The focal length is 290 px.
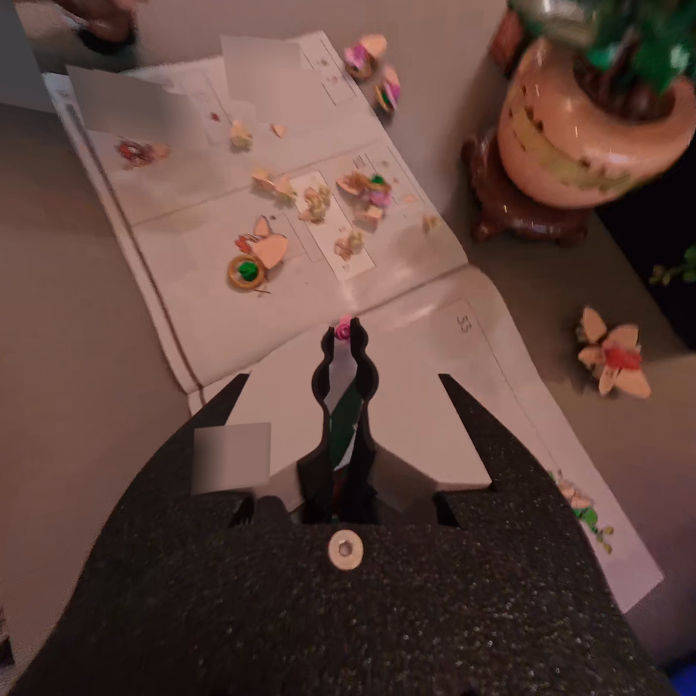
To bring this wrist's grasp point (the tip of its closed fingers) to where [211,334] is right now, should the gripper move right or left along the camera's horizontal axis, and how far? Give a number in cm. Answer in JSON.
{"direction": "left", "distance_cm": 7.0}

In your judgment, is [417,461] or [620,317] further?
[620,317]

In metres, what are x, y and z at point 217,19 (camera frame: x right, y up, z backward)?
(-0.090, 0.227, -0.202)

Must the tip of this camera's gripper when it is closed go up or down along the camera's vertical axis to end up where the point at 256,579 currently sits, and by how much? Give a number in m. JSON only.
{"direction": "down", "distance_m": 0.047}

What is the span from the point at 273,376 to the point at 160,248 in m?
0.123

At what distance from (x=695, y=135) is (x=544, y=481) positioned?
203 millimetres

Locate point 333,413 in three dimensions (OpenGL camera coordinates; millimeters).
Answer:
(-7, -34, -151)

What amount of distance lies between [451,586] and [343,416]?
0.108m

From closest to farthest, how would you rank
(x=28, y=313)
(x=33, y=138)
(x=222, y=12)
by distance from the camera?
(x=28, y=313)
(x=33, y=138)
(x=222, y=12)

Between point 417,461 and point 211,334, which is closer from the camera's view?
point 417,461

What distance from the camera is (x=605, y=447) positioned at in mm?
164

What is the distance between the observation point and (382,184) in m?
0.170

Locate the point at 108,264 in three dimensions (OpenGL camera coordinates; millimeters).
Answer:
(-128, 45, -156)

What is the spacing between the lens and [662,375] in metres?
0.178

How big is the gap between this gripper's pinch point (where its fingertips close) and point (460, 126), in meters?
0.177

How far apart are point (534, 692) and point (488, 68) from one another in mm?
325

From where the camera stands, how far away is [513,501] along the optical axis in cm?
6.0

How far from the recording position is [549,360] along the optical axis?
173 mm

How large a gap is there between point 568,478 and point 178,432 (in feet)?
0.618

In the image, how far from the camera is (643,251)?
0.185 meters

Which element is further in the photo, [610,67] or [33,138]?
[33,138]

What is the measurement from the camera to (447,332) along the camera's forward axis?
16.7 cm

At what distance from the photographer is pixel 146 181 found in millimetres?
169

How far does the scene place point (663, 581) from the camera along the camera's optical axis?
0.493 ft

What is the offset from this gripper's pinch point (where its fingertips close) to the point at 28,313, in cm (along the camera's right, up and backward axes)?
(-15.9, 0.7, -0.3)

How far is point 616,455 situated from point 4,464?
12.04 inches

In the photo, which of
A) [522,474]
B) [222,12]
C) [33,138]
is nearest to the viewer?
[522,474]
